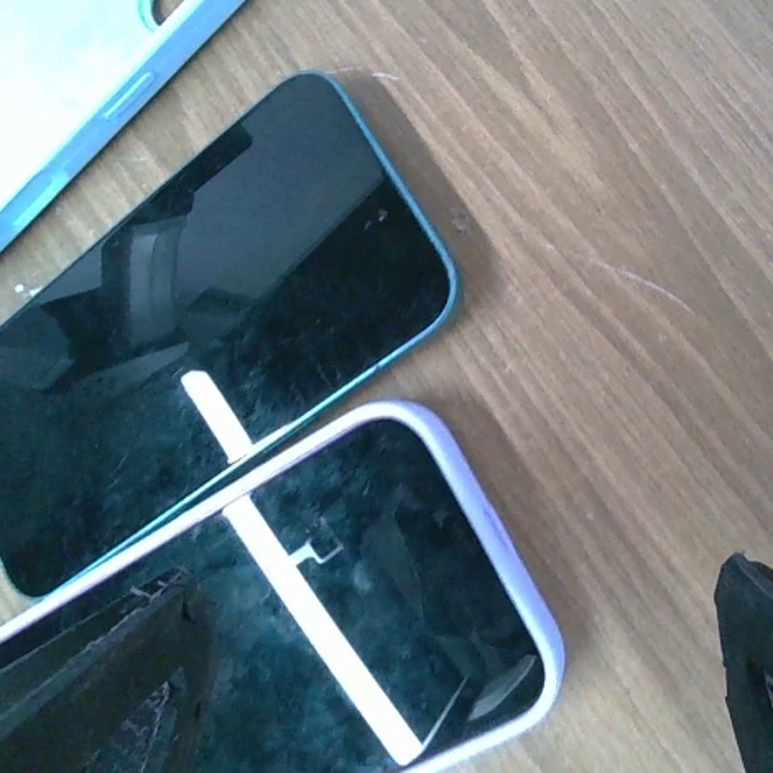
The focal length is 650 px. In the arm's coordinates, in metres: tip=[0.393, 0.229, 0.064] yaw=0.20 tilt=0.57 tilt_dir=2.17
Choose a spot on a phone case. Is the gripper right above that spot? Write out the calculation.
Phone case: at (45, 66)
Spot straight below the gripper: (509, 552)
Offset right in the picture ≈ -0.130 m
Offset up in the picture ≈ 0.124 m
Picture right, in the arm's axes = (cos(yaw), sin(yaw)) = (cos(0.20), sin(0.20)) = (0.980, 0.199)
Picture up, in the arm's axes = (-sin(yaw), cos(yaw)) = (-0.199, 0.980)
Move = offset right × picture right + offset up × picture up = -0.130 × (0.980, 0.199) + 0.124 × (-0.199, 0.980) = (-0.152, 0.096) m
Goal = tip + move = (0.393, 0.229) + (-0.152, 0.096) = (0.241, 0.325) m
Distance to move = √((-0.152)² + 0.096²) = 0.180 m
Lined up (within 0.02 m)? 0.180 ≥ 0.02, so no
